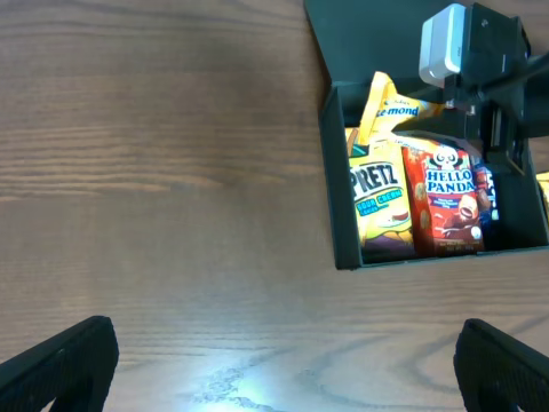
Q1. What's the range from the camera to the surface at [227, 117]?
A1. 0.439 m.

Q2. What's the range from the camera to the surface at [98, 341]?
A2. 0.089 m.

Q3. What's the range from the camera to the surface at [514, 155]?
A3. 0.269 m.

Q4. What's the range from the camera to the surface at [190, 250]?
A4. 0.409 m.

